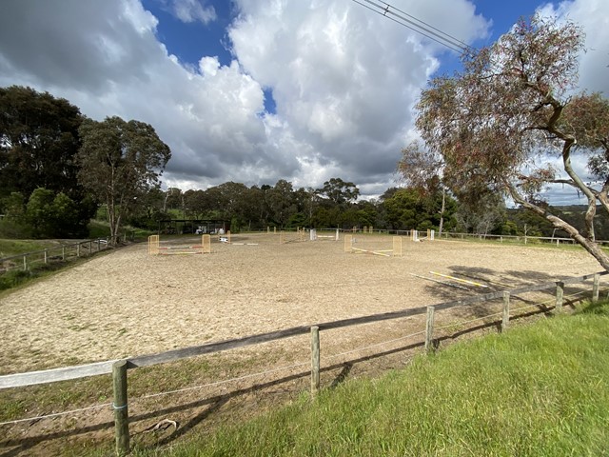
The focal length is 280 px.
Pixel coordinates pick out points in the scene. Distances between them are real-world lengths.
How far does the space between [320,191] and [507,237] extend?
1872 inches

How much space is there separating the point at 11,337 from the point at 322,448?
6.82 meters

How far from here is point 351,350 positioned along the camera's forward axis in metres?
4.77

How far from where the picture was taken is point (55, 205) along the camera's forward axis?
24.0m

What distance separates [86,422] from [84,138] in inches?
1068

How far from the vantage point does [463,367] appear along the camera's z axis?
3432mm

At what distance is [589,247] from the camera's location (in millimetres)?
5852

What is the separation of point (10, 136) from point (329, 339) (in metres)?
36.7

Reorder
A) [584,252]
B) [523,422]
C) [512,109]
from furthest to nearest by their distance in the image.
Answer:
[584,252]
[512,109]
[523,422]

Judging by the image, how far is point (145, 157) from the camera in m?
24.8

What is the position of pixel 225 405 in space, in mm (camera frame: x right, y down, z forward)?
(-988, 2196, 3426)

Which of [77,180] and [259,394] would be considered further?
[77,180]

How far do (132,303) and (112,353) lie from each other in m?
3.47

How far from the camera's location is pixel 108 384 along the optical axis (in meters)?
3.89

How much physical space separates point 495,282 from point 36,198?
108 ft

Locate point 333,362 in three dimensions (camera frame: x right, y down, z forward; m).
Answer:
(0.48, 2.19, 4.51)

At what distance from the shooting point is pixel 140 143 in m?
24.0

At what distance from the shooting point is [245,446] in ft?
7.57

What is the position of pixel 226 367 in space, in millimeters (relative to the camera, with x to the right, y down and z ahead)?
(-1244, 2236, 4418)

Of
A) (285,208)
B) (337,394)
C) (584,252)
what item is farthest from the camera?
(285,208)

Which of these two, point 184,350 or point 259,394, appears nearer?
point 184,350

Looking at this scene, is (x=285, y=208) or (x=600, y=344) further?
(x=285, y=208)

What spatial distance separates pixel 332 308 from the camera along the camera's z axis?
7.35 metres
